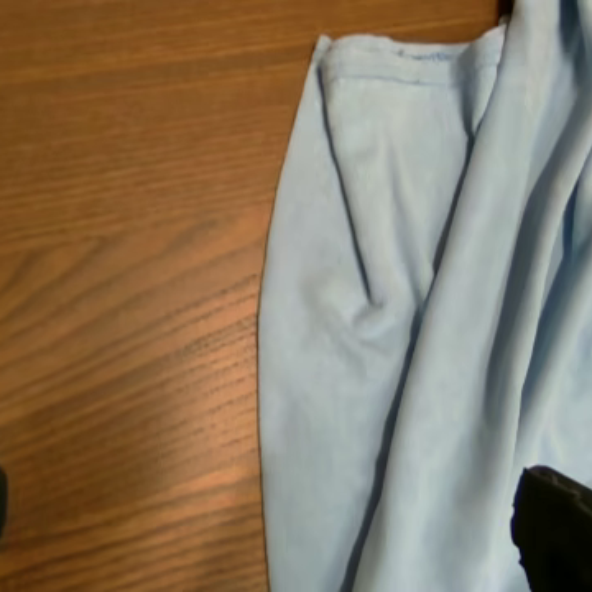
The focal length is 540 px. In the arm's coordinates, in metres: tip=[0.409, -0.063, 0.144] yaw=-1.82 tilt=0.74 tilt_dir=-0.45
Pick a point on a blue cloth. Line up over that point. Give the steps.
Blue cloth: pixel (527, 282)
Spot straight below the gripper: (201, 460)
Offset right in the image ≈ 0.165 m
Offset up in the image ≈ 0.090 m
Image right, in the arm's axes = (cos(yaw), sin(yaw)) = (cos(-1.82), sin(-1.82)) = (-0.247, -0.969)
Image up, in the arm's axes = (-sin(yaw), cos(yaw)) = (0.969, -0.247)
Move = offset right × image right + offset up × image up = 0.165 × (-0.247, -0.969) + 0.090 × (0.969, -0.247) = (0.046, -0.182) m
New position = tip + move = (0.409, -0.063) + (0.046, -0.182) = (0.455, -0.245) m
Distance to move = √(0.046² + (-0.182)²) = 0.188 m
Already lined up (within 0.02 m)? 0.188 ≥ 0.02, so no
